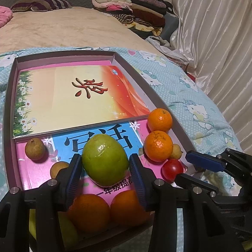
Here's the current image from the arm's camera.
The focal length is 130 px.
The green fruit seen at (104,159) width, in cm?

4.0 cm

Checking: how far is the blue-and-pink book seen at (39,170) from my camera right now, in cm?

12.5 cm

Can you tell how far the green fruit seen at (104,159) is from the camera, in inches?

4.2 in

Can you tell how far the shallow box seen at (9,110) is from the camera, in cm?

13.7 cm

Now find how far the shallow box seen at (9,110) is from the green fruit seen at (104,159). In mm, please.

137 mm

